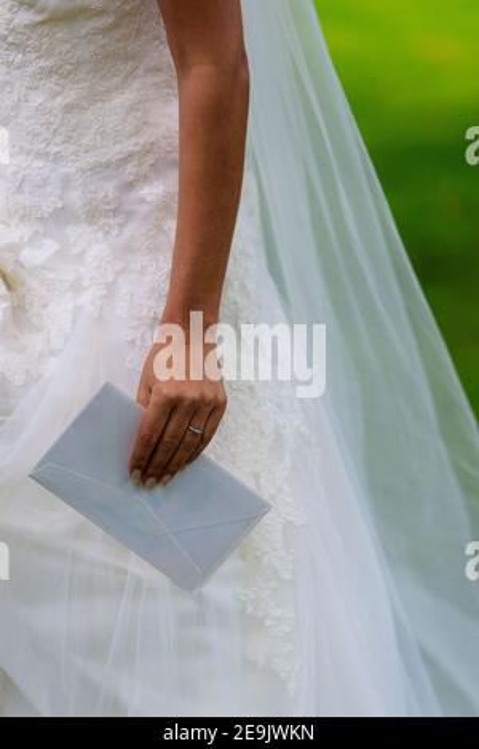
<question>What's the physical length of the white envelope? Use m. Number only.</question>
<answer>0.19</answer>
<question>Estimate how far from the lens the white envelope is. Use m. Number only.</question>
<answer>1.88</answer>
